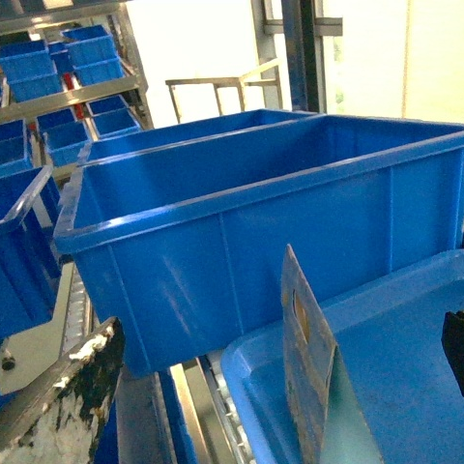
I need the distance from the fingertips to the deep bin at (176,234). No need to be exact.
about 258 millimeters
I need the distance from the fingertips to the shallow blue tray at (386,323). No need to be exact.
about 359 millimeters
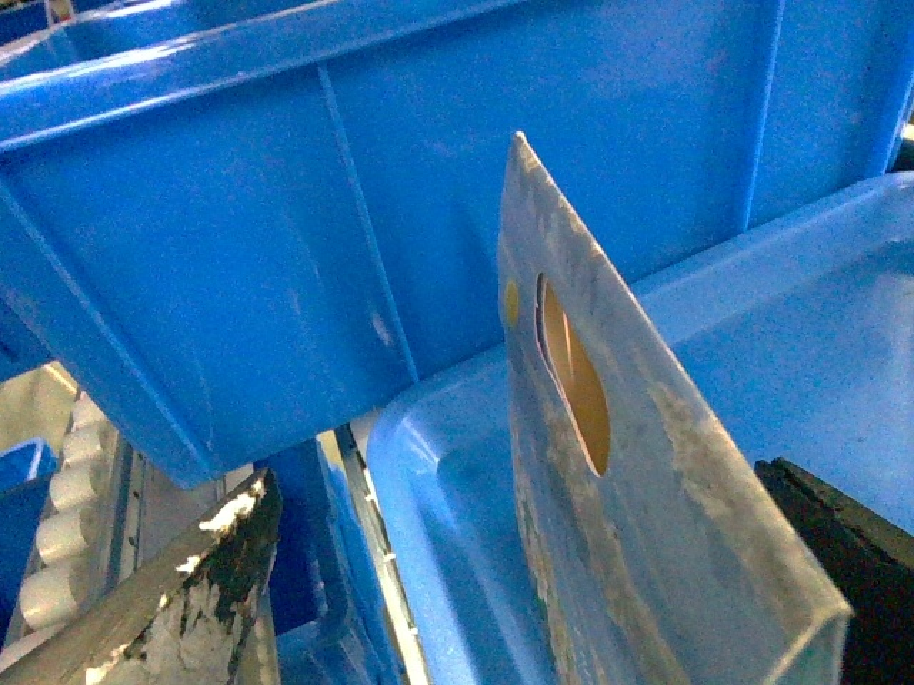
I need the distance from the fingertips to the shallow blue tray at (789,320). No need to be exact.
about 239 millimeters
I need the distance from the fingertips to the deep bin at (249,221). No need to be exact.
about 147 millimeters
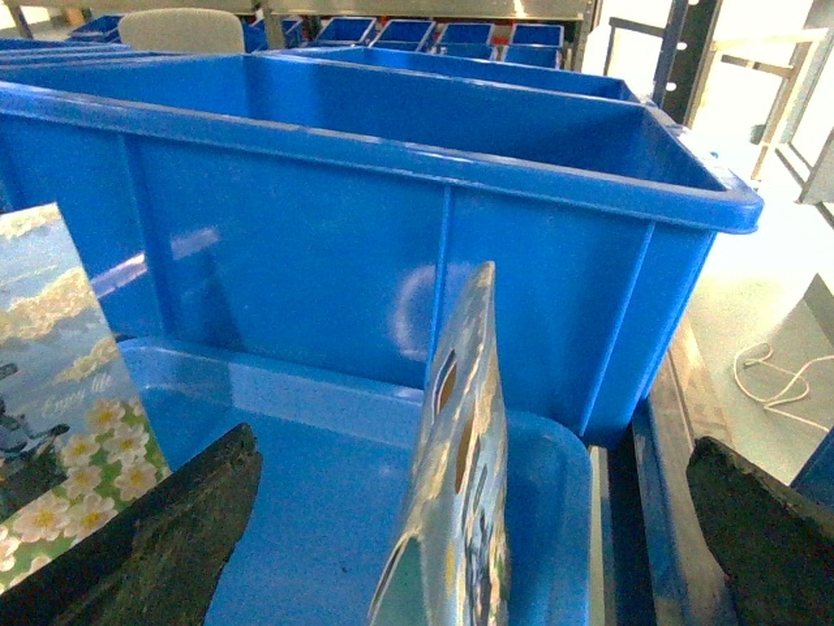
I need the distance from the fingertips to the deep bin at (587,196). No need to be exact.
about 173 millimeters
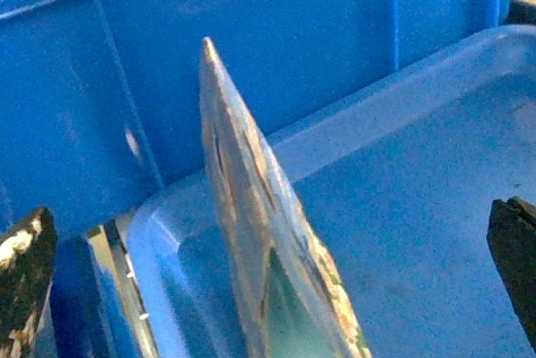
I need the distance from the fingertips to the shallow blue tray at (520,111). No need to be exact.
about 323 millimeters
